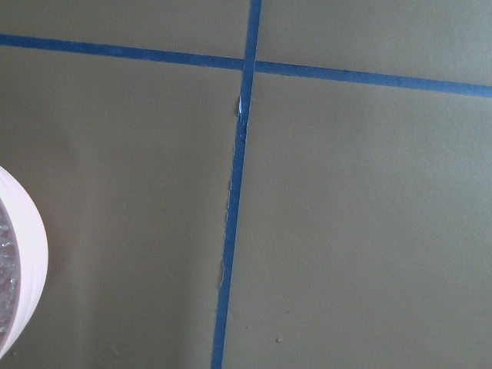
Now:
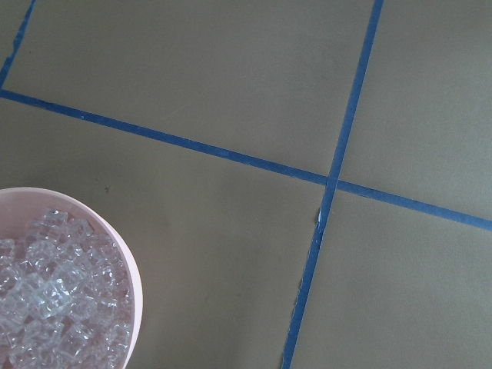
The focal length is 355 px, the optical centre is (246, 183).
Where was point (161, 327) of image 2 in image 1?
[85, 260]
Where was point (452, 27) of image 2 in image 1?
out of view
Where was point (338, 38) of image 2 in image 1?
out of view
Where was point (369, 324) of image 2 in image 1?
[309, 213]
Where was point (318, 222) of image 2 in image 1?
[240, 114]
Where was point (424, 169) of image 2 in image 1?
[351, 32]
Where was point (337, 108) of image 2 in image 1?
out of view
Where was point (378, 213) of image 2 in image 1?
[305, 91]
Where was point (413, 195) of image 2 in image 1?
[341, 65]
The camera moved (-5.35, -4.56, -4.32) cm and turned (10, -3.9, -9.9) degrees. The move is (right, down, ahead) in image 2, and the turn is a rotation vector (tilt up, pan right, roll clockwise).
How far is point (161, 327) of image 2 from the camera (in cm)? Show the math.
Same point in image 1: (85, 260)
Lens distortion: small
Without the rotation = (85, 260) rotated by (-10, 3.9, 9.9) degrees = (90, 296)
Shift in x = 90 - 161 = -71 px
Pixels from centre = 90 - 246 = -156 px
Depth = (focal length · move right - pixels from centre · move ahead) / shift = (355 · (-5.35) - (-156) · (-4.32)) / (-71) = (-1899.25 - 673.92) / (-71) = -2573.17 / (-71) = 36.2 cm
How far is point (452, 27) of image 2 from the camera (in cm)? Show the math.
Same point in image 1: out of view, so can't triangulate
Estimated depth ≈ 40.7 cm
